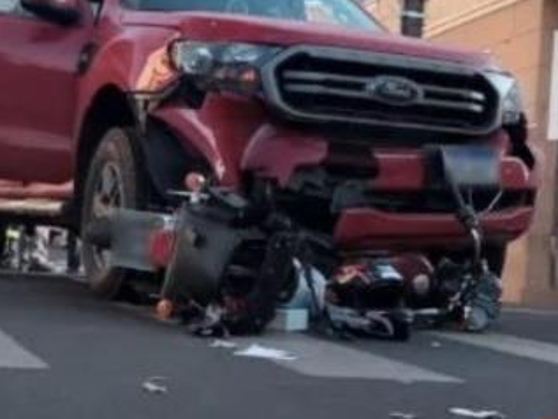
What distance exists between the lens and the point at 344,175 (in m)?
7.66

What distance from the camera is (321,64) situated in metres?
7.62

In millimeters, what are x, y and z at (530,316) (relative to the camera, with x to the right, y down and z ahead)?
(1853, 784, 10844)

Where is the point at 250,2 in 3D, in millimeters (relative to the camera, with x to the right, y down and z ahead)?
(-174, -1278, 9100)

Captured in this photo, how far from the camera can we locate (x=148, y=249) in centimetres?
779

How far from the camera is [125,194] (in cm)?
808

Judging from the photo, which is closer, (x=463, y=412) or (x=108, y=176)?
(x=463, y=412)

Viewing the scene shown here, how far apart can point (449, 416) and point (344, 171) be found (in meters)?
2.35

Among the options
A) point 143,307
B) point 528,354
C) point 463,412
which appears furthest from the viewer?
point 143,307

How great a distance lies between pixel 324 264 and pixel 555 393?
1.98 meters

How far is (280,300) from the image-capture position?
773cm

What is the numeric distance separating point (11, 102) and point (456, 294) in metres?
3.01

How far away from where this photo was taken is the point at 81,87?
29.2ft

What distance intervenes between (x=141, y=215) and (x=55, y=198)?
7.11 ft

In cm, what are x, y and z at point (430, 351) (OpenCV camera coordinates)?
(77, 72, 750)

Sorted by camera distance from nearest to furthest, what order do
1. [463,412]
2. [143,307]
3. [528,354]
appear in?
[463,412]
[528,354]
[143,307]

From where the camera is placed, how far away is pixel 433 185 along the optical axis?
784 centimetres

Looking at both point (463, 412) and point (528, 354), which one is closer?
point (463, 412)

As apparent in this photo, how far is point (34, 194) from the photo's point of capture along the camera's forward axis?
10303 mm

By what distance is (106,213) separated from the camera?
8.31 metres

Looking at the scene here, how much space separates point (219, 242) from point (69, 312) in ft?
4.77

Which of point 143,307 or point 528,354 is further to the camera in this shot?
point 143,307

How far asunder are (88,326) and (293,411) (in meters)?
2.47
